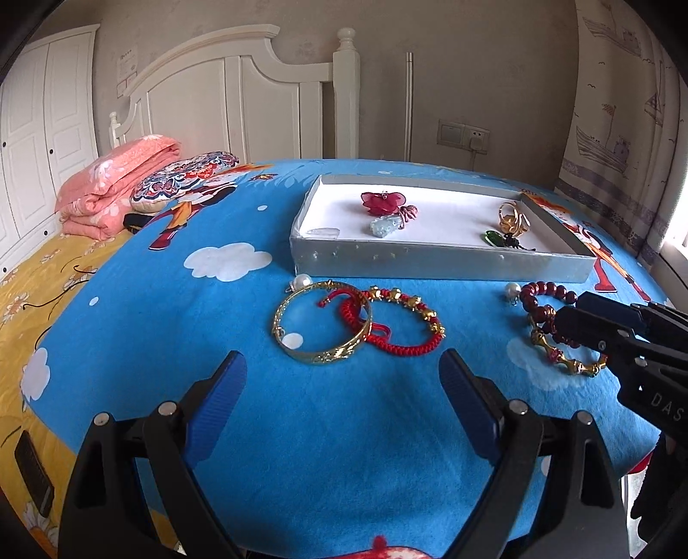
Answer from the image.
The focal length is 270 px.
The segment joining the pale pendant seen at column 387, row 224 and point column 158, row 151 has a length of 45.4 in.
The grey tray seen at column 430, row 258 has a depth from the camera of 7.3 in.
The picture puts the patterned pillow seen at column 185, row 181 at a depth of 22.8 in.
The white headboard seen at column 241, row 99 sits 30.6 in from the camera.
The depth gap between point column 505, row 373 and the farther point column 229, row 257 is 3.8 in.
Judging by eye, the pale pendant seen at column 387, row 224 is 9.5 in from the camera.
